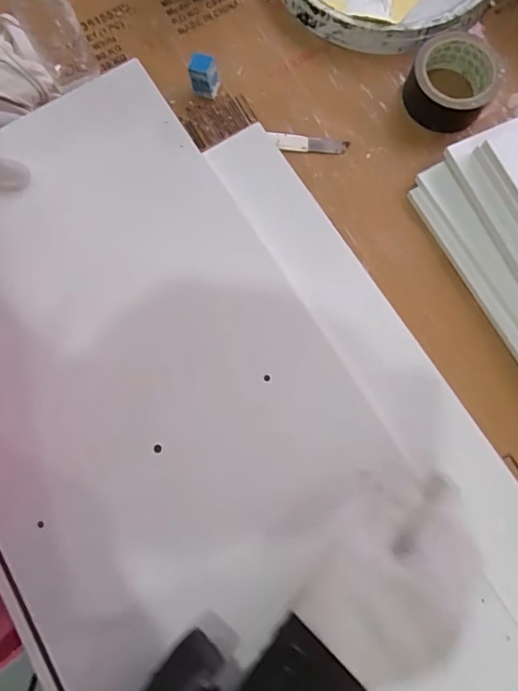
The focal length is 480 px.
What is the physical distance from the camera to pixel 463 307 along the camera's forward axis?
514mm

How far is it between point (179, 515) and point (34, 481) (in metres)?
0.108

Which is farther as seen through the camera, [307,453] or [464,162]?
[464,162]

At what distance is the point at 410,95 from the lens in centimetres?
51.8

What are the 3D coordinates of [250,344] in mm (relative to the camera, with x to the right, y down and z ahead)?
(-6, -4, 369)

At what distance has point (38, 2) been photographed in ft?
1.386

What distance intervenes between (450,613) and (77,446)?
263 millimetres

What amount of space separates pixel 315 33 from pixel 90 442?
521 millimetres

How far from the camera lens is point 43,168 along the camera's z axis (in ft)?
1.276

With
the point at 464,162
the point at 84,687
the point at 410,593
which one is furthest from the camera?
the point at 464,162

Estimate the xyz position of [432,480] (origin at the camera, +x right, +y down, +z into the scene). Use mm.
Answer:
(123, 92, 350)

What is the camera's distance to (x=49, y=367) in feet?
1.206

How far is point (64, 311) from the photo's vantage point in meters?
0.371

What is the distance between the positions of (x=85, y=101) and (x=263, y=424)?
31.8 centimetres

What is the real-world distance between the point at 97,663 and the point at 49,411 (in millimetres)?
170

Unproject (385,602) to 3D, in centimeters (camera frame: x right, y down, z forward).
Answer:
(7.1, 14.1, 28.7)

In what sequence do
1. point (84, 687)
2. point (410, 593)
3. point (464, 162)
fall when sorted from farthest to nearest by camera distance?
point (464, 162) > point (84, 687) > point (410, 593)

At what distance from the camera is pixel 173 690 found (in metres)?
0.306

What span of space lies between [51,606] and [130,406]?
14.1 centimetres

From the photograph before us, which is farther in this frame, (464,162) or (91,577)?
(464,162)

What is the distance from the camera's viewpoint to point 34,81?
1.670 feet

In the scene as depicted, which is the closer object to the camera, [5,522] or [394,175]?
[5,522]

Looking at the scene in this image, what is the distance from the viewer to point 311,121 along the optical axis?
1.746ft
